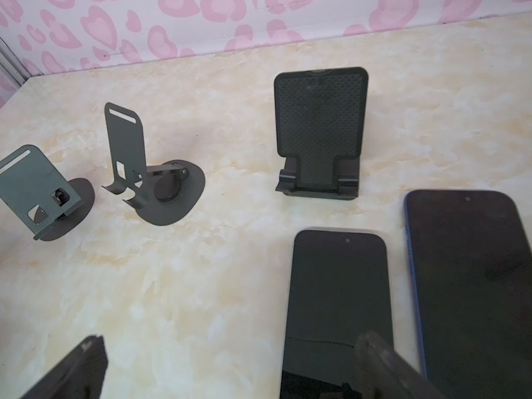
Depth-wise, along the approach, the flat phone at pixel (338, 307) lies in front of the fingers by 3.3 in.
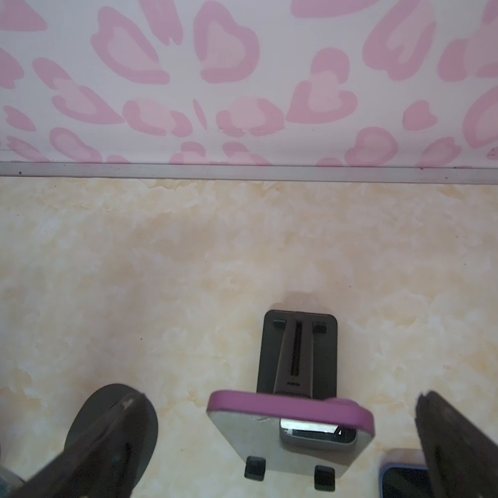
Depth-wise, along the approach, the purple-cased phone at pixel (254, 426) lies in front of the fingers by 0.6 in.
